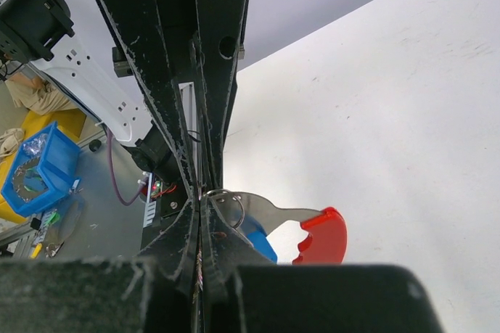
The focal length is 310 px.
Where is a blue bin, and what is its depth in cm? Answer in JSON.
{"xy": [56, 166], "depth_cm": 86.2}
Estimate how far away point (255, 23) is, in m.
0.742
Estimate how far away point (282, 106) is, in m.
0.615
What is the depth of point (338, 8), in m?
0.702
